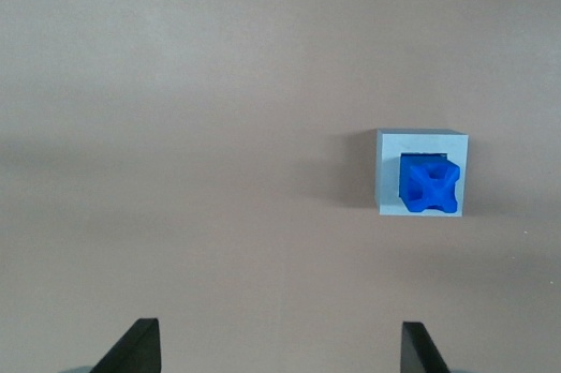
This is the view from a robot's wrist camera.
Operator: will need to grip the small deep-blue plastic block @ (429,177), how wide is it
Robot: about 0.057 m
Operator: What's the distance from my viewpoint to the small deep-blue plastic block @ (429,177)?
Robot: about 0.411 m
